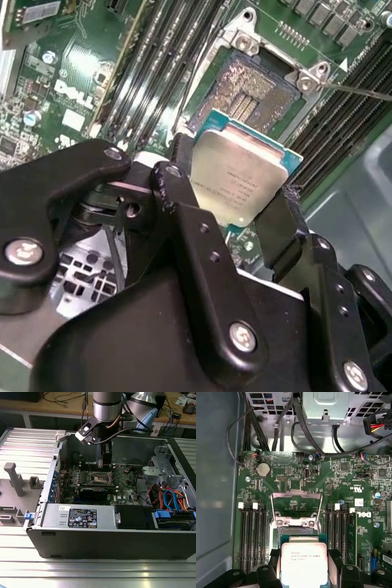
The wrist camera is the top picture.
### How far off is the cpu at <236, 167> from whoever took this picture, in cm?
About 14.1 centimeters from the camera.

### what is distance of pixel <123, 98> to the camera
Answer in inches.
8.5 inches from the camera.

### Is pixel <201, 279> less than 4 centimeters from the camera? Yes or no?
No.

